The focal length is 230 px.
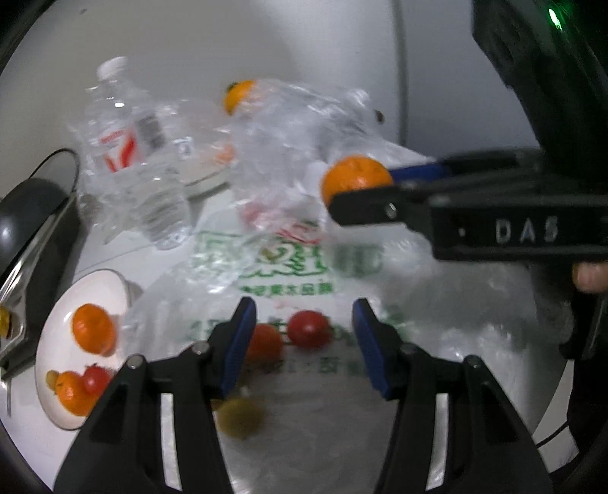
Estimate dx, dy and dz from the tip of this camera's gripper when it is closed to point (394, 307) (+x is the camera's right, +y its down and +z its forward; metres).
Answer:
(0.067, 0.009, 0.024)

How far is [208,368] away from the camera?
0.228 feet

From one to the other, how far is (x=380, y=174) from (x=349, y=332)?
10.3cm

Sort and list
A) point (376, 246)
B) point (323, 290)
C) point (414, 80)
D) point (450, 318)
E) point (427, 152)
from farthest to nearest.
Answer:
point (427, 152)
point (414, 80)
point (376, 246)
point (323, 290)
point (450, 318)

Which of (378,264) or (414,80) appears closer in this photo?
(378,264)

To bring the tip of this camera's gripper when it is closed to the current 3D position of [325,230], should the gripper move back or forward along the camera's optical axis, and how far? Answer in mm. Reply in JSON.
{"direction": "forward", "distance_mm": 52}

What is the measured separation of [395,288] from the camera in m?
0.17

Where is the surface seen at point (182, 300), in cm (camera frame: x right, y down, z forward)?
(-9.6, 4.5, 16.8)

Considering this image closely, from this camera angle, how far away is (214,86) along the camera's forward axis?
41.9 centimetres

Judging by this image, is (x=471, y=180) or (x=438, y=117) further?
(x=438, y=117)

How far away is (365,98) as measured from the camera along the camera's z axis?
6.97 inches

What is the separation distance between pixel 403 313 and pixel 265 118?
19.9cm

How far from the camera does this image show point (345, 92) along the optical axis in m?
0.18

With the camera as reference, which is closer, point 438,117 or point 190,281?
point 190,281

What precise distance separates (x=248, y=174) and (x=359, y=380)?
0.19 m

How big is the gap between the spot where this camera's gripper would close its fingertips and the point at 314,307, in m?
0.04

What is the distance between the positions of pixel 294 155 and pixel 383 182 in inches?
4.14

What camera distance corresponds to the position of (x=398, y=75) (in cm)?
59.8

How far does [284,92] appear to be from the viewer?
184 millimetres

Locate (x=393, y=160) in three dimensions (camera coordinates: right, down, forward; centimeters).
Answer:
(8.4, -7.9, 19.3)

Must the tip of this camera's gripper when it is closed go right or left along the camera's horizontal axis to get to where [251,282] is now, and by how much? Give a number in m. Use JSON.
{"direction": "left", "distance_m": 0.042}

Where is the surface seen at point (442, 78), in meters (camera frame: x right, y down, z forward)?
(0.299, -0.355, 0.326)

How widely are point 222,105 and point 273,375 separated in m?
0.56

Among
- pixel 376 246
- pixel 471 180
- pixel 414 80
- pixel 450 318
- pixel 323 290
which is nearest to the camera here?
pixel 471 180

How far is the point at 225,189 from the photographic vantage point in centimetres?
32.5

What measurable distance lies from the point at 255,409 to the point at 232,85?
1.789 feet

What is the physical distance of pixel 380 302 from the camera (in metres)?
0.16
